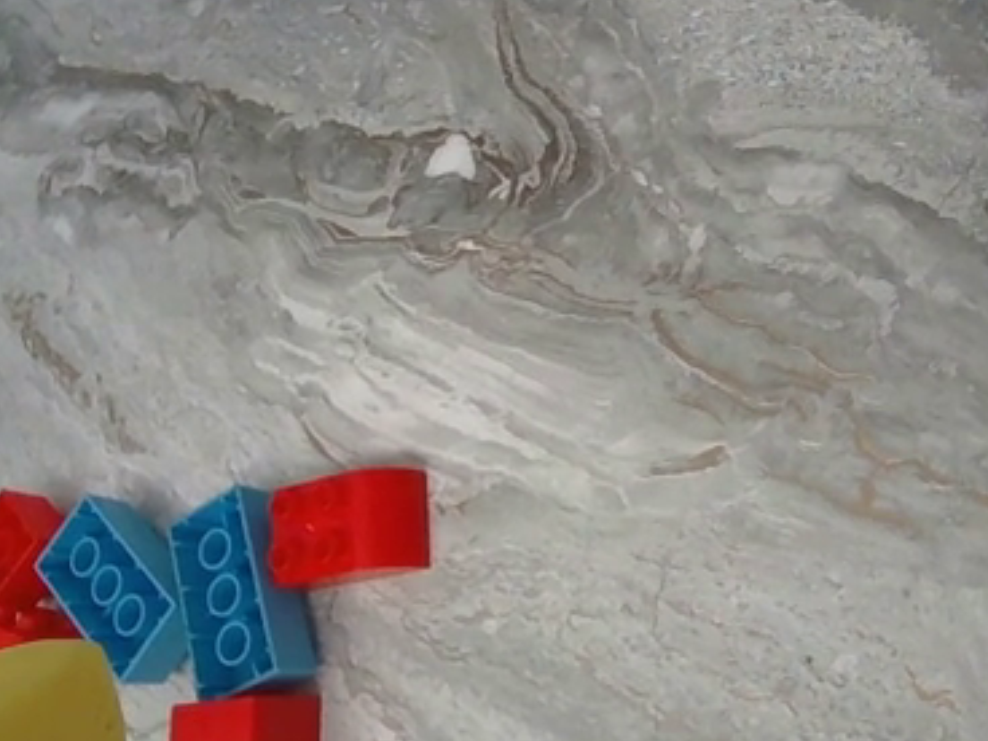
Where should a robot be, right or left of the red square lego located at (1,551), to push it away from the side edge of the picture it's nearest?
left
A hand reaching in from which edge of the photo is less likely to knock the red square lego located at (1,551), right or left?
right
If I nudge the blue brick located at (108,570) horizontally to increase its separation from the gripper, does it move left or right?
left
